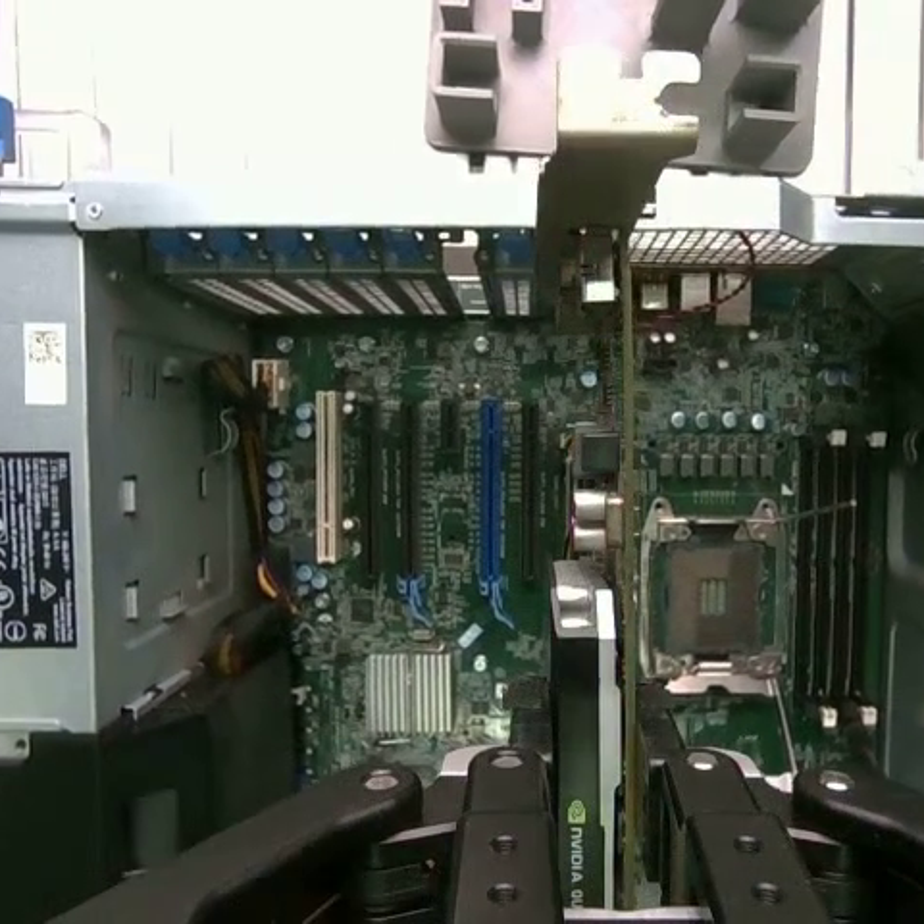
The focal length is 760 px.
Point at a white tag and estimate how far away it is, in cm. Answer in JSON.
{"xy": [45, 366], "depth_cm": 24.1}
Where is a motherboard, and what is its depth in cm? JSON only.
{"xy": [436, 443], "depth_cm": 38.9}
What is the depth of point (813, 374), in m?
0.392
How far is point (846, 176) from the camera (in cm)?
40.9
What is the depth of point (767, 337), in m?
0.391
